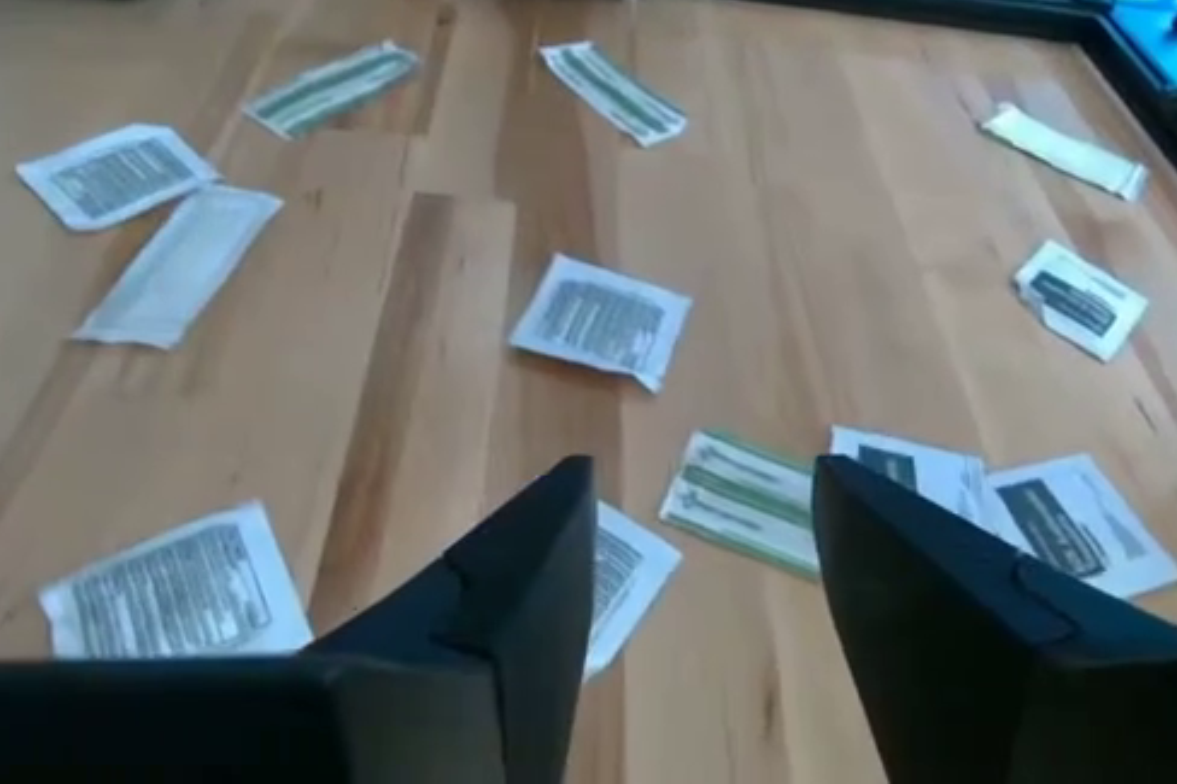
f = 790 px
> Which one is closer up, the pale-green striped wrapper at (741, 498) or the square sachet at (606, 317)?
The pale-green striped wrapper is in front.
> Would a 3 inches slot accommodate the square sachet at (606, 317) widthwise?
yes
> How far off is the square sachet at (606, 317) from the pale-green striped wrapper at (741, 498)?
They're about 3.4 inches apart.
